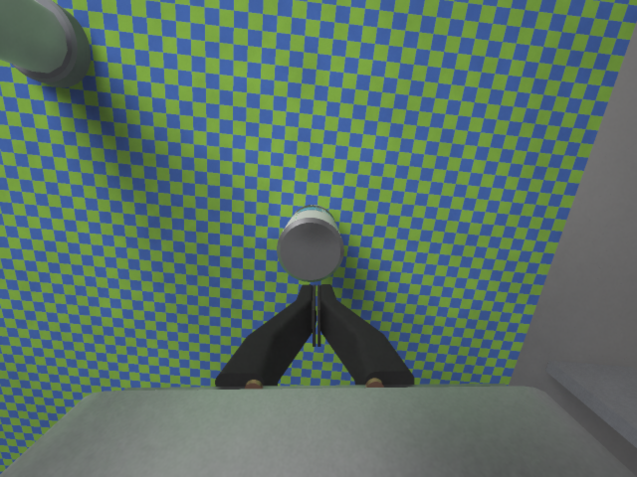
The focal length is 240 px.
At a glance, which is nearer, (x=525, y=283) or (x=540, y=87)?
(x=540, y=87)

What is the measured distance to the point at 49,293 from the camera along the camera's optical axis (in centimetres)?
37.5

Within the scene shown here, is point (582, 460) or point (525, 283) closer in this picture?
point (582, 460)

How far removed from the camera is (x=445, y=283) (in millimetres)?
372

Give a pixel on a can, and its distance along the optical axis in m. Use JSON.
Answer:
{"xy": [311, 244], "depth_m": 0.230}

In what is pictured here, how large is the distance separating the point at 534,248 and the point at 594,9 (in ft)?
0.97

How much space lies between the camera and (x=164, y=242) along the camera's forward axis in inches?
13.98

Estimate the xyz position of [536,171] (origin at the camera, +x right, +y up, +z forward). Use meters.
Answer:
(0.300, 0.092, 0.331)

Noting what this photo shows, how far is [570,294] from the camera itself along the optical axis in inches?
43.24

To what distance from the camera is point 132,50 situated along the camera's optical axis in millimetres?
295

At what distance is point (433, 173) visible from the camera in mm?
332

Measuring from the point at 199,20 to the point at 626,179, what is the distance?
5.073ft

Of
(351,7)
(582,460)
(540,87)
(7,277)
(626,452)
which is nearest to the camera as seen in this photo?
(582,460)

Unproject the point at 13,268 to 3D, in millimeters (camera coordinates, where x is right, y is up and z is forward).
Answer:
(-461, -46, 364)

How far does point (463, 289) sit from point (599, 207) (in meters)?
1.15

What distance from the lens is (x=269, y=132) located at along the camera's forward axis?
0.32 metres

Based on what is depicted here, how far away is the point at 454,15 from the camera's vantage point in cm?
28.7

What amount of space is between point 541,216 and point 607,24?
23.4 centimetres
